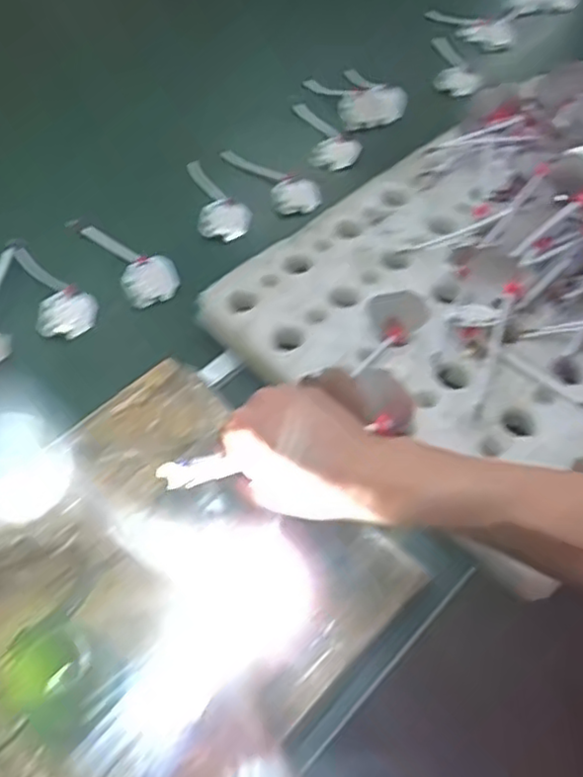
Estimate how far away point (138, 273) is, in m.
0.714
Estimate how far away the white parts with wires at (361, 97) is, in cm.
90.1
